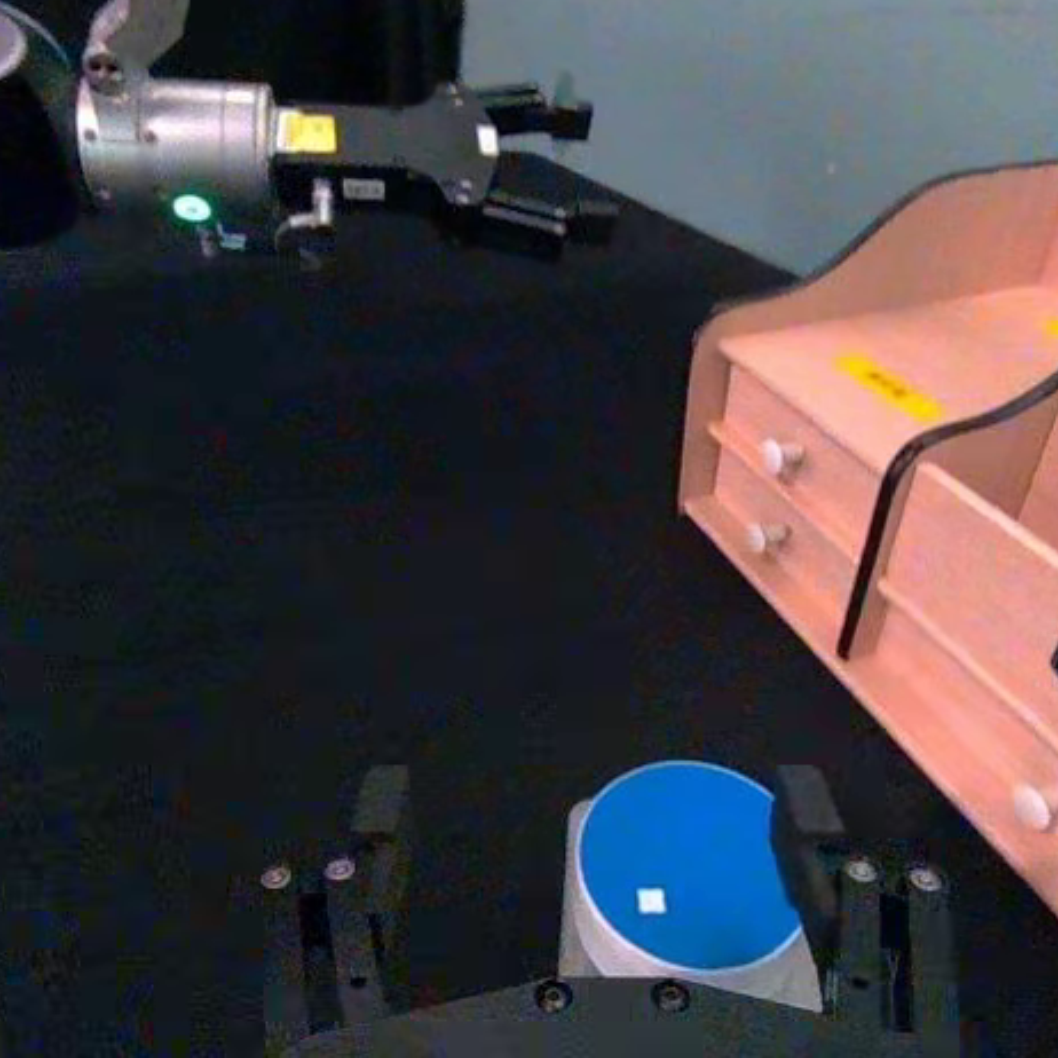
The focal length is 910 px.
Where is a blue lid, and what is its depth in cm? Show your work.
Position in the image: (676, 862)
Edges: (661, 763), (705, 969)
Span in pixels = sqrt((705 - 661)**2 + (969 - 763)**2) = 211 px
Real span ~ 5.0 cm
Depth = focal length * real span / span in pixels = 910 * 5.0 / 211 = 21.6 cm
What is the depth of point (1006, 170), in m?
0.369
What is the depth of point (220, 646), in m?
0.330
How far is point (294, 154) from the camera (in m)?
0.381
